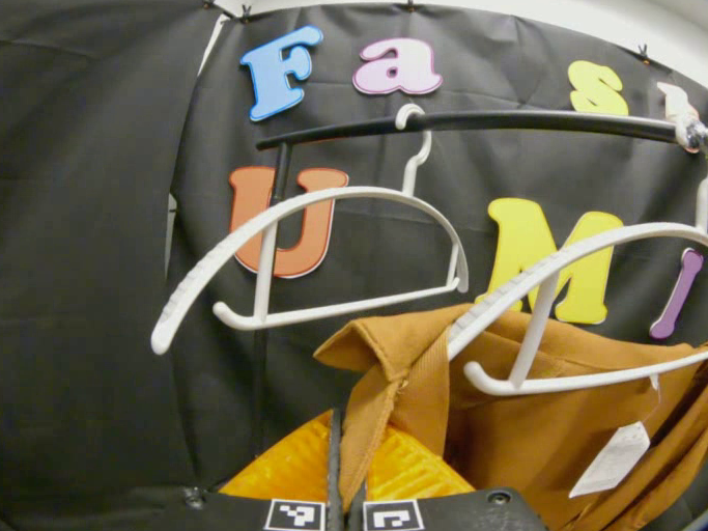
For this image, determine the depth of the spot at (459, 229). 660 mm or so.
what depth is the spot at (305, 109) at About 703 mm from the camera.
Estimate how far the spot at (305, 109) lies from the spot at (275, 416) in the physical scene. About 888 mm.
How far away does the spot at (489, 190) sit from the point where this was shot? Around 640 mm.
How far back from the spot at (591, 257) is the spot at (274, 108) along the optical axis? 130 mm behind.
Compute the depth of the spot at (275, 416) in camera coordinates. I'd say 784 mm.
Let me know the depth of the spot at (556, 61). Approximately 569 mm.
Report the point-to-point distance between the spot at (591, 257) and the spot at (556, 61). About 571 mm apart.
